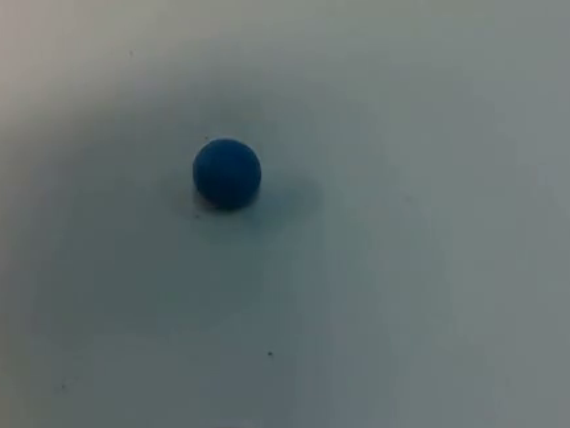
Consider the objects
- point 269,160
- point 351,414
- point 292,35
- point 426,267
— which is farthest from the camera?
point 292,35

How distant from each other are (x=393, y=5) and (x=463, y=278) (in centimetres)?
28.7

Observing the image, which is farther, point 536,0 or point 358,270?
point 536,0

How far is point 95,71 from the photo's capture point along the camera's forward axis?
64.5 centimetres

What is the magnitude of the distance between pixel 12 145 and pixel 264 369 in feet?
0.905

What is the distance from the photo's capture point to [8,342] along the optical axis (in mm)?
468

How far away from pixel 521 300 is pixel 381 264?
0.083m

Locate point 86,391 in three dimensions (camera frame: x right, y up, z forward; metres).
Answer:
(-0.110, -0.098, 0.439)

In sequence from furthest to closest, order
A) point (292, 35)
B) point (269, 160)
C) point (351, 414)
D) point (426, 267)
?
1. point (292, 35)
2. point (269, 160)
3. point (426, 267)
4. point (351, 414)

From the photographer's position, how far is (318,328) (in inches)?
17.88

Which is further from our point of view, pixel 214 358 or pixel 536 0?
pixel 536 0

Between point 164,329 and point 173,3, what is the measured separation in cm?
34.4

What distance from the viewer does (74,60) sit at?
659 mm

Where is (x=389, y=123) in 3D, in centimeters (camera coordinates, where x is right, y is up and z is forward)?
(7.3, 6.3, 57.0)

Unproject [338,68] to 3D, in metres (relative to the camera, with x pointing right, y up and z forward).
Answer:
(0.040, 0.110, 0.619)

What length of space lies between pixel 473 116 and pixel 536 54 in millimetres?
84

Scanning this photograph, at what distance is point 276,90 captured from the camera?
1.993 feet

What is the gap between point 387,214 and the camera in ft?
1.673

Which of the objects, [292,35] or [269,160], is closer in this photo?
[269,160]

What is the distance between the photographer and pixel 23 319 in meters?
0.479

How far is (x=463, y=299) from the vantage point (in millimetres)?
459

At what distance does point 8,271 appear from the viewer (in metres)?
0.506

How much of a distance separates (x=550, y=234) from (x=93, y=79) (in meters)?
0.363
